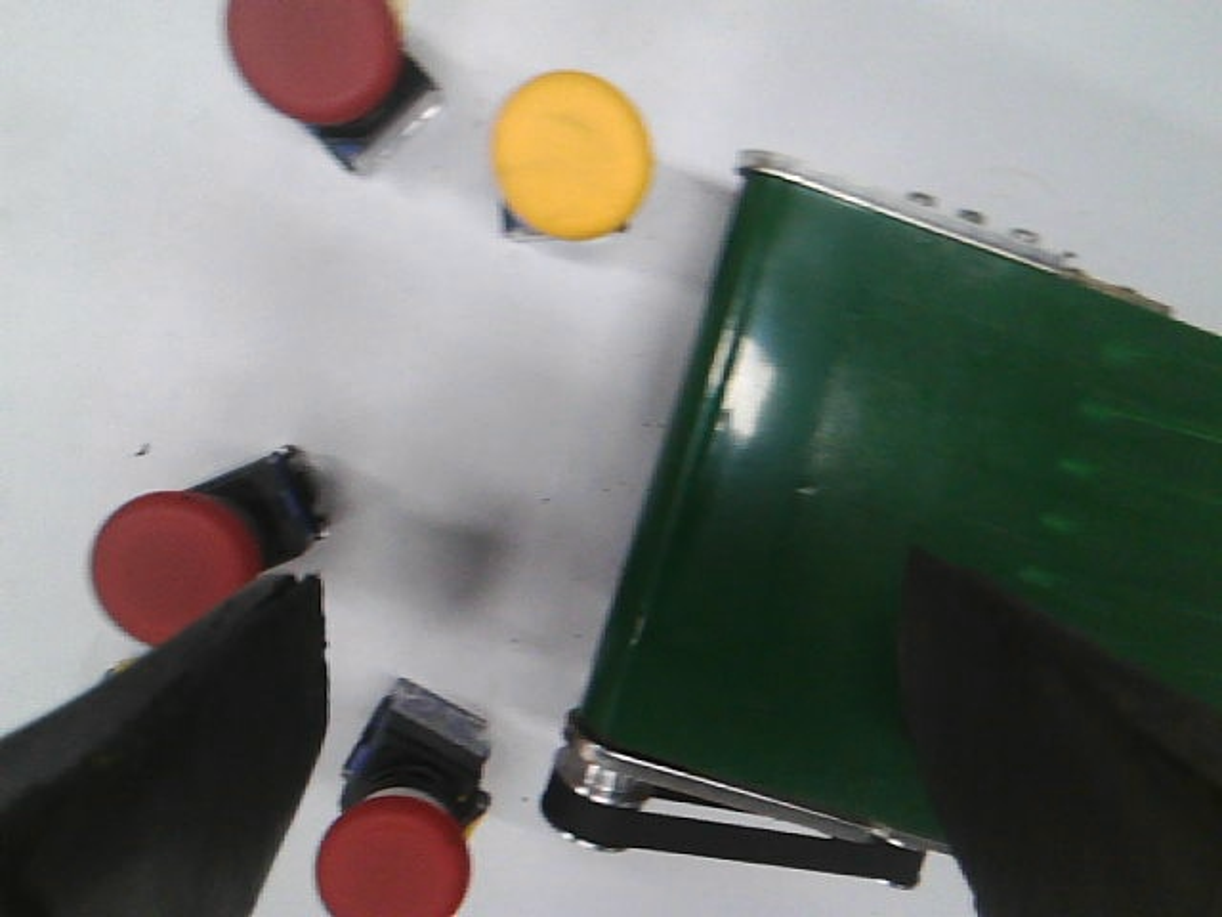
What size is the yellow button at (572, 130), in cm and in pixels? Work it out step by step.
Actual span ≈ 3.8 cm
Endpoints: (572, 71), (572, 239)
Span in pixels = 239 − 71 = 168 px
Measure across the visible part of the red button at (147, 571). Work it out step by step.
Actual span ≈ 3.7 cm
Endpoints: (101, 604), (233, 510)
Span in pixels = √((233 − 101)² + (604 − 510)²) = 162 px
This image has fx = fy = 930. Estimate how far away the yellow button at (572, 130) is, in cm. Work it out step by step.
Depth = focal length × actual span / span in pixels = 930 × 3.8 / 168 = 21.0 cm
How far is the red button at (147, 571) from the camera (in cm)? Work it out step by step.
Depth = focal length × actual span / span in pixels = 930 × 3.7 / 162 = 21.2 cm
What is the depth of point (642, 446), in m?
0.30
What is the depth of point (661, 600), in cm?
23.6
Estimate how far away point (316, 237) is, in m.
0.29
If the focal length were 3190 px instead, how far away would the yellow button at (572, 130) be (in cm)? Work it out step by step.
Depth = focal length × actual span / span in pixels = 3190 × 3.8 / 168 = 72.2 cm
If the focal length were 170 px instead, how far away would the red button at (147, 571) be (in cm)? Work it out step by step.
Depth = focal length × actual span / span in pixels = 170 × 3.7 / 162 = 3.9 cm
